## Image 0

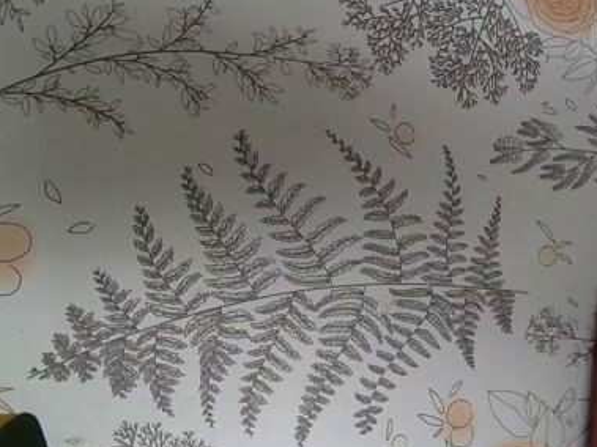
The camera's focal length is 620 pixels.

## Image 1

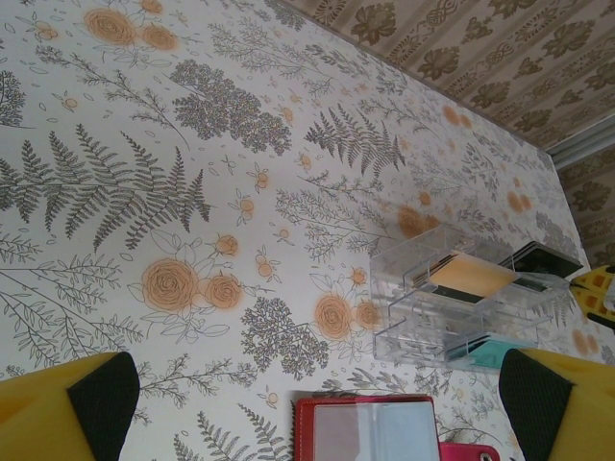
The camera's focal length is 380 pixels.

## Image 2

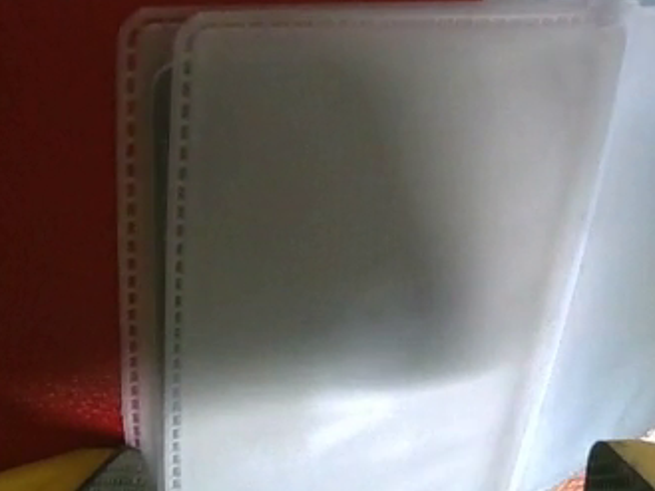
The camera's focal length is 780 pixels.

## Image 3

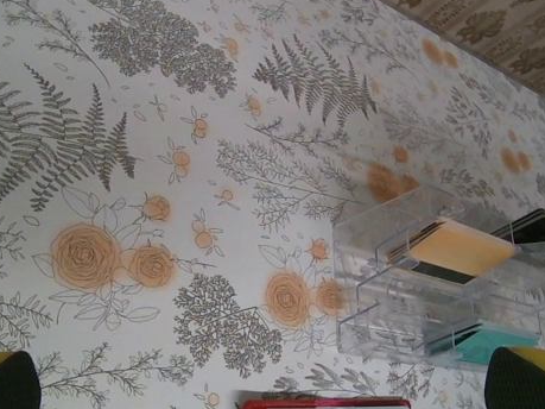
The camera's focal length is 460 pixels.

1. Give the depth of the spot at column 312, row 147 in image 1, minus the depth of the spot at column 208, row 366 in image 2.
12.7 in
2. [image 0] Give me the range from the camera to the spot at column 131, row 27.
About 7.0 in
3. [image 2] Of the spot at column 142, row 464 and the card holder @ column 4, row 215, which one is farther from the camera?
The spot at column 142, row 464
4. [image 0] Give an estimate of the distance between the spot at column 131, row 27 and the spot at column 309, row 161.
About 2.6 in
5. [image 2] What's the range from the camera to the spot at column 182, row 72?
About 2.8 in
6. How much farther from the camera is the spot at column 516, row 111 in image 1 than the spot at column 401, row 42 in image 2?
25.7 in
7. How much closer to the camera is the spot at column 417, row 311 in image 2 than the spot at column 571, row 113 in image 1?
25.4 in
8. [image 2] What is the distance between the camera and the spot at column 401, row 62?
About 3.1 in
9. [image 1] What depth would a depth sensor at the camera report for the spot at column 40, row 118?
About 10.6 in
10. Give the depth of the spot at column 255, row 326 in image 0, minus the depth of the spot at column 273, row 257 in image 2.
4.2 in
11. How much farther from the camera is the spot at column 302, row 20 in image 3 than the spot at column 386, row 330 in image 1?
4.8 in
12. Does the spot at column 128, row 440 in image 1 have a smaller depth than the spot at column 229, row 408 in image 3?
Yes
